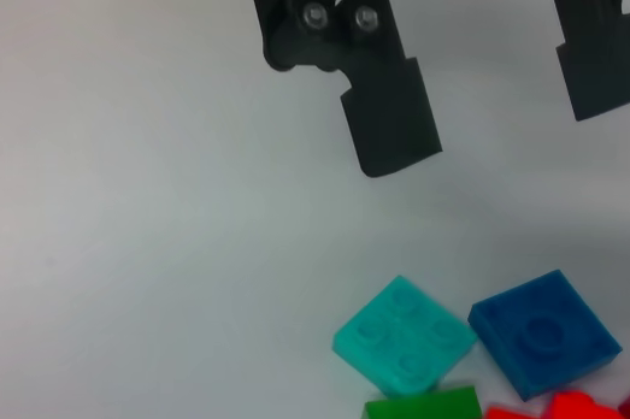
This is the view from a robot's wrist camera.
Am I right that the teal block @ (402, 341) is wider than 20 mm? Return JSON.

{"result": true}

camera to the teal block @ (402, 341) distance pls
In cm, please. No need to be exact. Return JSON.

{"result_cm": 22}

